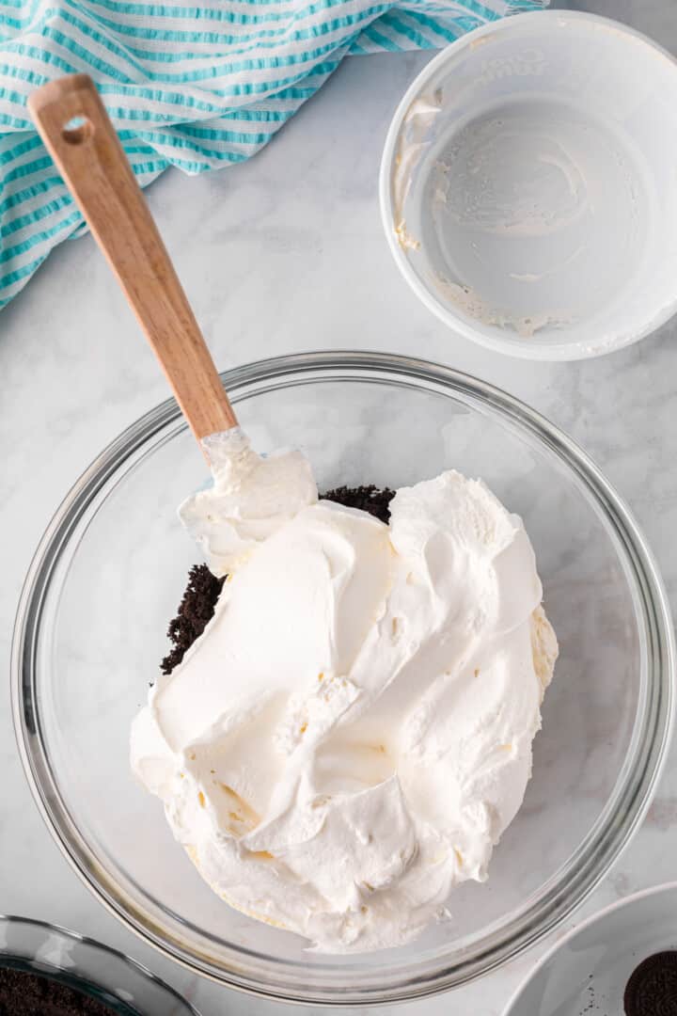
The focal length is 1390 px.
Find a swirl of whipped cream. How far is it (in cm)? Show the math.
Position in the image: (352, 709)
Opposite edges: (278, 925), (445, 473)
Apparent span = √((445 − 278)² + (925 − 473)²) = 482 px
Physical span ≈ 19.9 cm
Distance = focal length × physical span / apparent span = 1390 × 19.9 / 482 = 57.4 cm
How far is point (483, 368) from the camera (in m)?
0.665
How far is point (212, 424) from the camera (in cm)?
56.0
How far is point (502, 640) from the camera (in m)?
0.573
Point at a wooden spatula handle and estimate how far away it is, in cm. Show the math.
Position in the image: (129, 242)
Opposite edges: (55, 80), (217, 428)
Apparent span = √((217 − 55)² + (428 − 80)²) = 384 px
Physical span ≈ 13.6 cm
Distance = focal length × physical span / apparent span = 1390 × 13.6 / 384 = 49.2 cm
